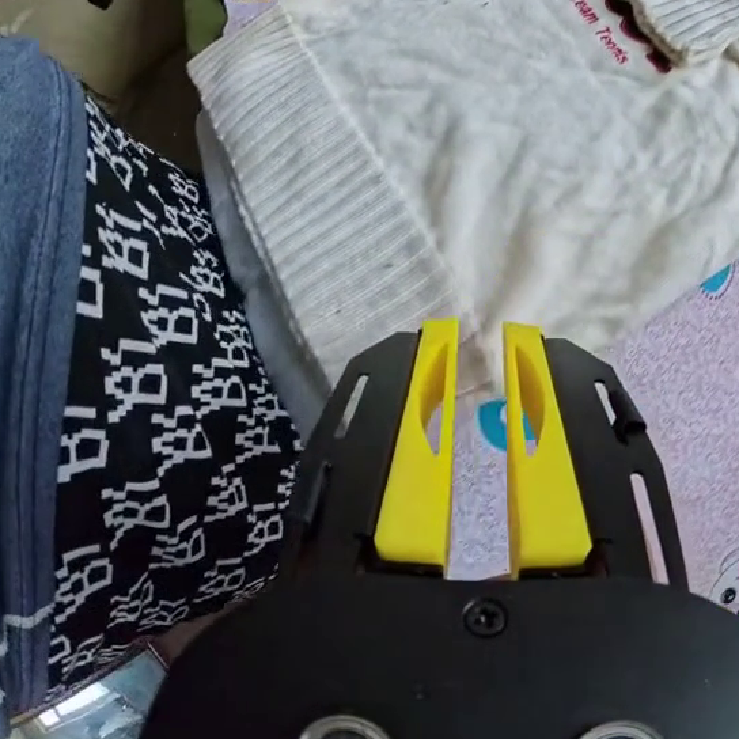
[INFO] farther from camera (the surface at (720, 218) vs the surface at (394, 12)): the surface at (394, 12)
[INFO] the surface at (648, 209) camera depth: 8.3 in
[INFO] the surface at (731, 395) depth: 7.9 in
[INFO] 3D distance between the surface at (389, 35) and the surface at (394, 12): 1.4 in
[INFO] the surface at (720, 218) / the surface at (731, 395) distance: 5.6 in
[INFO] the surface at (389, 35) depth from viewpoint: 10.4 in
